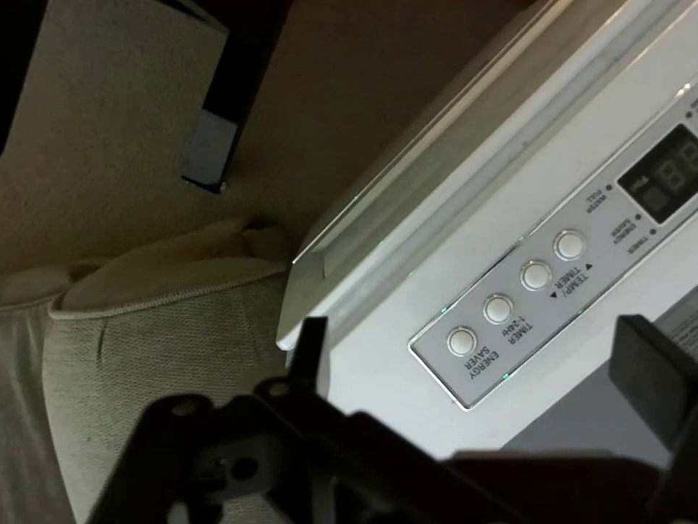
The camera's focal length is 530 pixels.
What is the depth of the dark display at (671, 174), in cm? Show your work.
True span ≈ 3.0 cm
Edge pixels: (650, 150), (691, 196)
Span in the image = √((691 − 650)² + (196 − 150)²) = 62 px
Depth = focal length × true span ÷ span in the image = 530 × 3.0 ÷ 62 = 25.6 cm
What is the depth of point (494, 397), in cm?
28.1
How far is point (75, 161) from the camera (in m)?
1.133
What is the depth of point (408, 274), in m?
0.291
